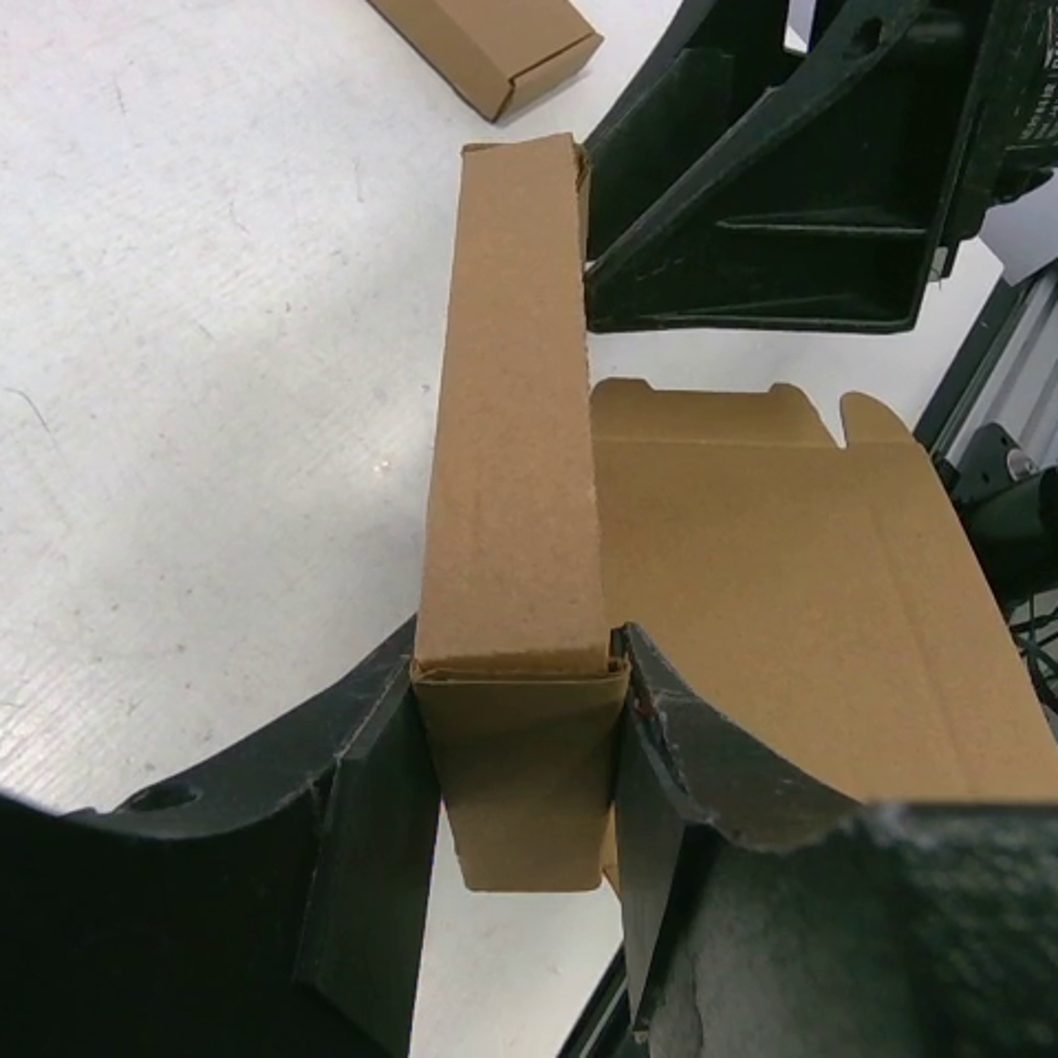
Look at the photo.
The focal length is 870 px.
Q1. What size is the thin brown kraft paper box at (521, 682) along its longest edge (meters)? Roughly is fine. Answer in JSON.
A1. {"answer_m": 0.14}

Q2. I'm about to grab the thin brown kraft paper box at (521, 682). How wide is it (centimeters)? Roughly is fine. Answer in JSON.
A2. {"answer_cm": 2}

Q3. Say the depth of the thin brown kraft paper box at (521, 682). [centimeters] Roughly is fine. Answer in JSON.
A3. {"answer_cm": 10}

